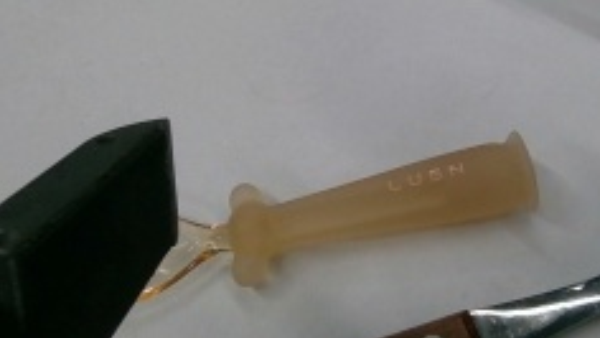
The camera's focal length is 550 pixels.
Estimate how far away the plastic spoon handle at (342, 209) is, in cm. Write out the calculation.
Actual size ≈ 8.1 cm
Edges: (224, 244), (529, 156)
Size in pixels = √((529 - 224)² + (244 - 156)²) = 317 px
Distance = focal length × actual size / size in pixels = 550 × 8.1 / 317 = 14.1 cm
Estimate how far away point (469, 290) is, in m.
0.133
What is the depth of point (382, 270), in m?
0.140
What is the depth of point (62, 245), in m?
0.062
